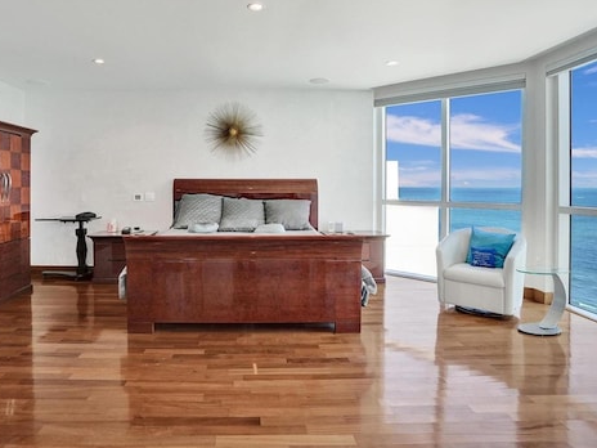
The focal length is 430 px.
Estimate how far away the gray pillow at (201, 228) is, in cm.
500.6
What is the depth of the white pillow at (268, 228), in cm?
502.1
